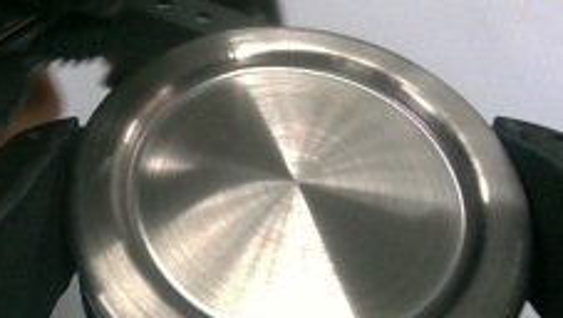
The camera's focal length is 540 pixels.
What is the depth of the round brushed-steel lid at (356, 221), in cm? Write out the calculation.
Actual span ≈ 6.6 cm
Edges: (75, 221), (527, 221)
Apparent span = 527 - 75 = 452 px
Distance from the camera = focal length · actual span / apparent span = 540 · 6.6 / 452 = 7.9 cm
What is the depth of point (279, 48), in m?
0.093
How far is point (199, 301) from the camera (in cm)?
7.1
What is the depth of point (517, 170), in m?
0.087
